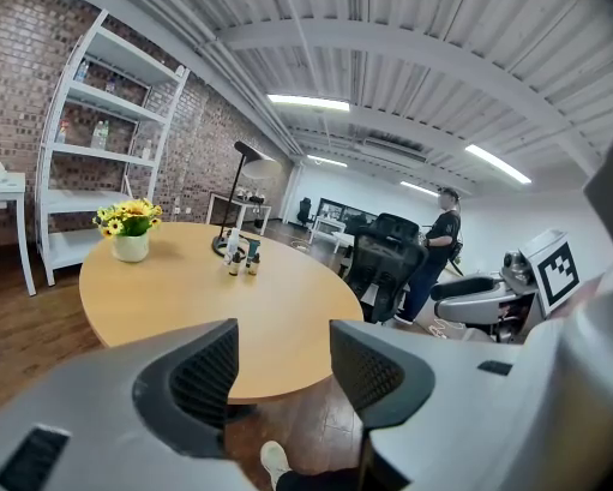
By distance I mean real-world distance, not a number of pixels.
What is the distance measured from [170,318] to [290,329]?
28.2cm

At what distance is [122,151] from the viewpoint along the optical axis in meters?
1.236

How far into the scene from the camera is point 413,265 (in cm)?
120.3

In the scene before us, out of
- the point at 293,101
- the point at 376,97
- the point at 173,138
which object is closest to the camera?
the point at 173,138

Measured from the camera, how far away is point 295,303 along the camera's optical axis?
56.7 centimetres

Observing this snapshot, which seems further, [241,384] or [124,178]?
[124,178]

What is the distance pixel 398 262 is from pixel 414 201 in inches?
188.81

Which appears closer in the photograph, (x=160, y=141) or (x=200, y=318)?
(x=200, y=318)

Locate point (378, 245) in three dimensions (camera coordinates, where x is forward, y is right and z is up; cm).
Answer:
(127.3, 51.6, -0.5)

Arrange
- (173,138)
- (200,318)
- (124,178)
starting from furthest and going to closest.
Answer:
(173,138), (124,178), (200,318)

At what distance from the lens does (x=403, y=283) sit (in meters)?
1.276

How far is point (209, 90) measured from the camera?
76.52 inches

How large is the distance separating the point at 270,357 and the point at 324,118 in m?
3.738

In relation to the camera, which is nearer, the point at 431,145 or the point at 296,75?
the point at 296,75

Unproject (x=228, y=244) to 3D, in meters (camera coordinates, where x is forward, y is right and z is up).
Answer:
(0.607, -0.276, 0.001)

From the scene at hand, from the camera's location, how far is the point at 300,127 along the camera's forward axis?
171.82 inches

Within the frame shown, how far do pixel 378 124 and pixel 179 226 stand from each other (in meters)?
3.415

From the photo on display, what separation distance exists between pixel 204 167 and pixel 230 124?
1000 mm

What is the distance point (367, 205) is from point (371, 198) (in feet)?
0.787

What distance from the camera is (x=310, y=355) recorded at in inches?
14.81

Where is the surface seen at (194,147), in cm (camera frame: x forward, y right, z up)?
(221.0, -168.9, 149.9)

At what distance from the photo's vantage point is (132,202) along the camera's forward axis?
1.272 ft

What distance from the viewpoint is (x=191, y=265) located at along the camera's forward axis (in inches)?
20.93
